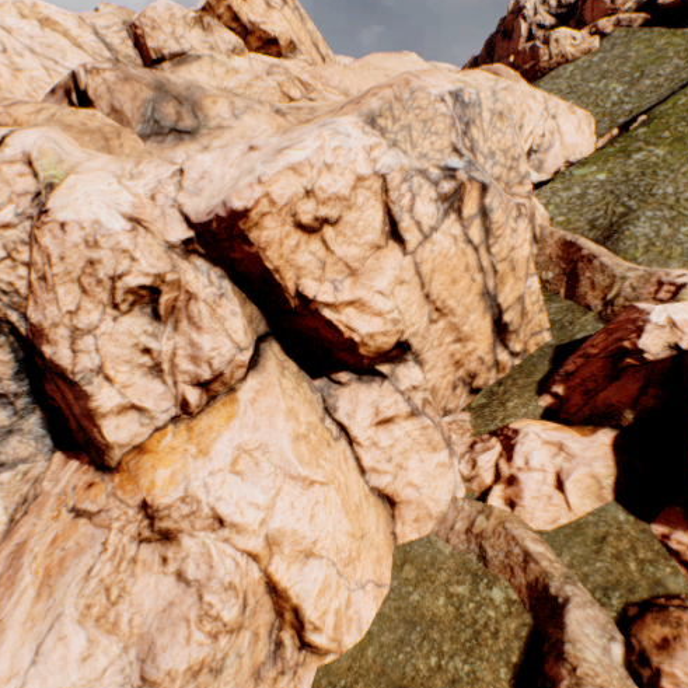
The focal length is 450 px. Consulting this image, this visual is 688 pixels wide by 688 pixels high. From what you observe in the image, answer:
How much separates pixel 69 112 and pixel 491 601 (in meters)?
30.1

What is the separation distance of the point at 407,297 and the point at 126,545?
14.2 m

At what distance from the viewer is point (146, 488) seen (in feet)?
52.0

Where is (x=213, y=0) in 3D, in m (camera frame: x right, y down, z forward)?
(-9.90, -25.89, 36.80)

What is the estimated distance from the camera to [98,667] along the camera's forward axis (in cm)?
1250

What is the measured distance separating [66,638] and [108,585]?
5.66ft

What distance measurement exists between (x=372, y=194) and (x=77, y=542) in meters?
16.9

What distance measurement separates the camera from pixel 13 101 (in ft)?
79.5

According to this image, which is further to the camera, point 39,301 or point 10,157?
point 10,157

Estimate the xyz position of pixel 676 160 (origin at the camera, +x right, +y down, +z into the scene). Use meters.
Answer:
(25.66, -13.98, 35.87)

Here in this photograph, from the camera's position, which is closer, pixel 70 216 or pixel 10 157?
pixel 70 216

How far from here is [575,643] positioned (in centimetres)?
1274

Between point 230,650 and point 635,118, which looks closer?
point 230,650

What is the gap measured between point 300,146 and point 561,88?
205 feet

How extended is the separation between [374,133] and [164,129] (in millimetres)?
11680

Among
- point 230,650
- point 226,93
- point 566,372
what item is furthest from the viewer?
point 226,93

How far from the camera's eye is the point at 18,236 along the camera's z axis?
19.8 meters

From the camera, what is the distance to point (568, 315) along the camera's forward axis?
28.5 m

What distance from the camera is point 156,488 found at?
51.5 feet

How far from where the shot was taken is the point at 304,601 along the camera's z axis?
1497 centimetres

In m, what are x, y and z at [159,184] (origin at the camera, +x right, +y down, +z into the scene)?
(-8.23, -7.00, 20.79)

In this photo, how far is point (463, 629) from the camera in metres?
14.6

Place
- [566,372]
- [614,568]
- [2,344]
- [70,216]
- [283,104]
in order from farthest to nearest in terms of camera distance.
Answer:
[283,104] > [566,372] > [2,344] > [70,216] > [614,568]
